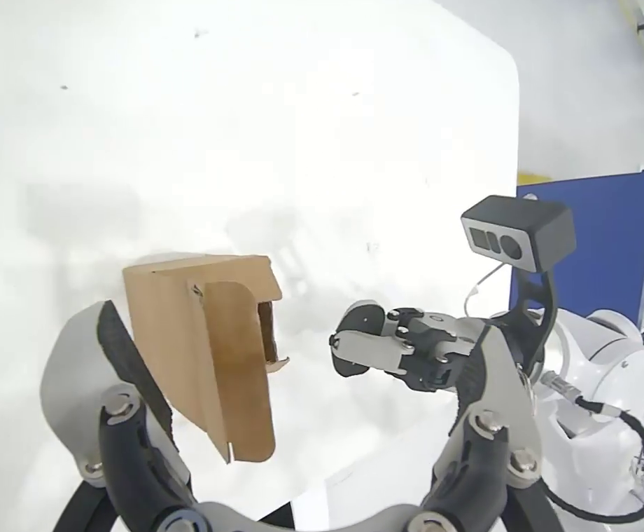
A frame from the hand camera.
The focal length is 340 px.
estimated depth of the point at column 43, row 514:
200 mm
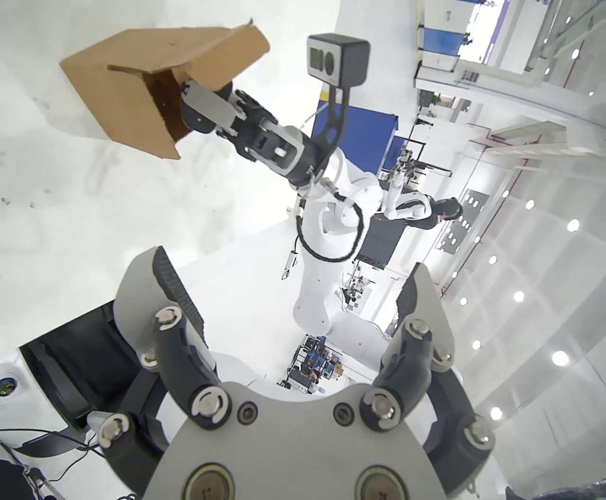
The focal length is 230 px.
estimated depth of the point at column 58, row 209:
218 mm
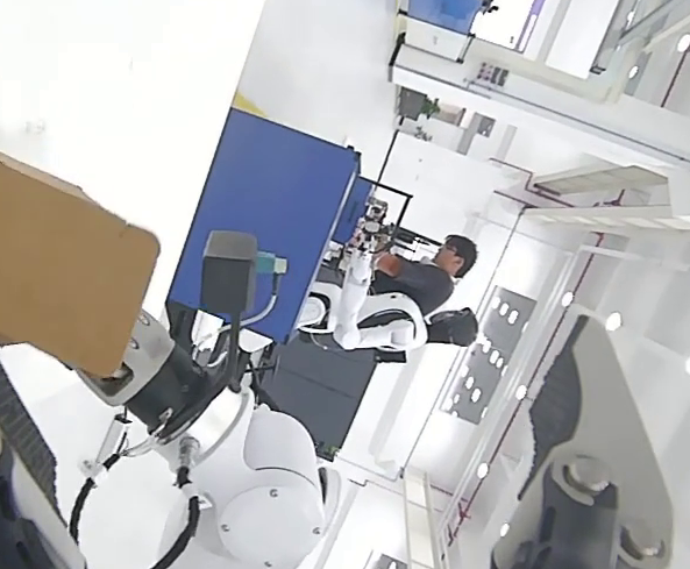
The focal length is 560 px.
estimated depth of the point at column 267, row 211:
1638 mm
